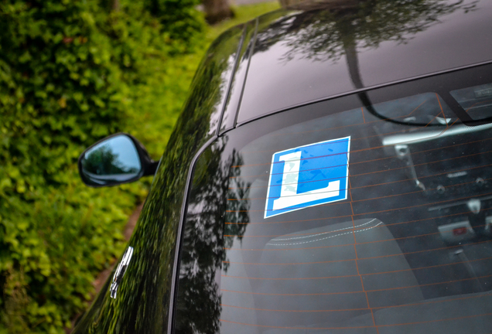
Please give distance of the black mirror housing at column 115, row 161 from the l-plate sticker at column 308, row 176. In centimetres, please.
72.9 cm
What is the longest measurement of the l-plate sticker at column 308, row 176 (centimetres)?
20.3 cm
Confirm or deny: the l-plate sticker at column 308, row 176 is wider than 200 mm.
Nope
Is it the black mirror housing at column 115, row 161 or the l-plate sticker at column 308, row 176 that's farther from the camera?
The black mirror housing
